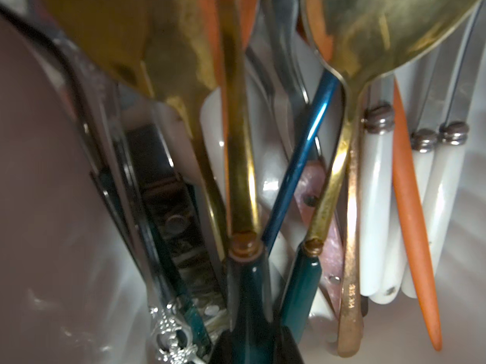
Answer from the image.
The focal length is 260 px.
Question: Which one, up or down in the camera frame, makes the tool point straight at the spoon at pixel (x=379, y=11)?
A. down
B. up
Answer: B. up

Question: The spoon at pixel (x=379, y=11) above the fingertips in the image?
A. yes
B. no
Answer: A. yes

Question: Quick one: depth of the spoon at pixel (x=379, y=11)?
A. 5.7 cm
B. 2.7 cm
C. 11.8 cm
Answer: A. 5.7 cm

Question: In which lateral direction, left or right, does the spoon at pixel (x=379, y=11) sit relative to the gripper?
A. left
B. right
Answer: B. right

